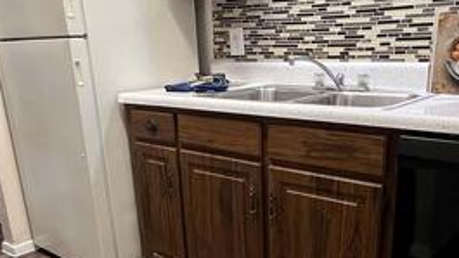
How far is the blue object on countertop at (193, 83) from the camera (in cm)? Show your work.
Endpoints: (164, 86), (230, 84)
Physical span ≈ 29.2 cm
Span in the image = √((230 - 164)² + (86 - 84)²) = 66 px
Focal length ≈ 430 px
Distance = focal length × physical span / span in the image = 430 × 29.2 / 66 = 190.2 cm
